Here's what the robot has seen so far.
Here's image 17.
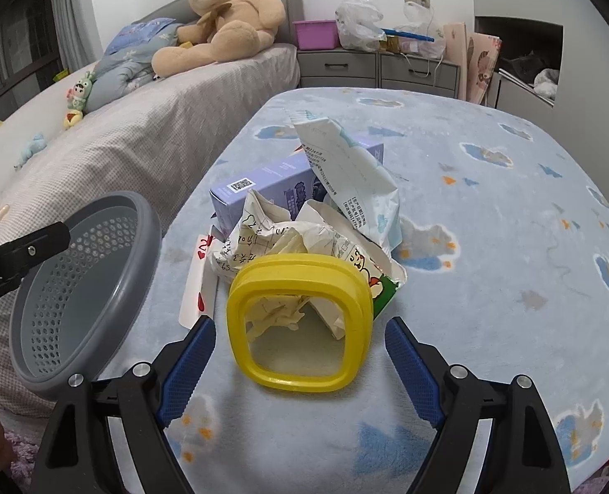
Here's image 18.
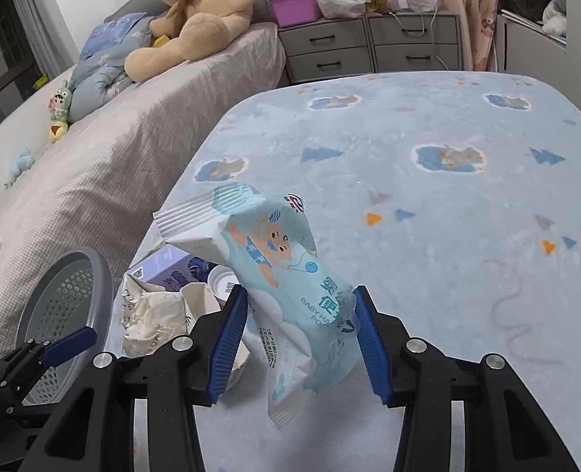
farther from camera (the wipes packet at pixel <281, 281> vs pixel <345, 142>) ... pixel <345, 142>
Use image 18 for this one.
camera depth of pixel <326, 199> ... 28 centimetres
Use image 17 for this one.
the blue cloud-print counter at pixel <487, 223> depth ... 19 centimetres
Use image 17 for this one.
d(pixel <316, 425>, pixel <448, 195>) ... 23 centimetres
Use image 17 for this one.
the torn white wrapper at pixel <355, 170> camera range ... 14 centimetres
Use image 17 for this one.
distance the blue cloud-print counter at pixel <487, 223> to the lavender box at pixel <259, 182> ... 20 centimetres
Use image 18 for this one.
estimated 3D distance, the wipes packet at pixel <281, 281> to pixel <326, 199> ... 19 centimetres
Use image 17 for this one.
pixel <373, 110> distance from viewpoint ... 38 centimetres
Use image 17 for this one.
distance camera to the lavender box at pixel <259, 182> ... 16 centimetres
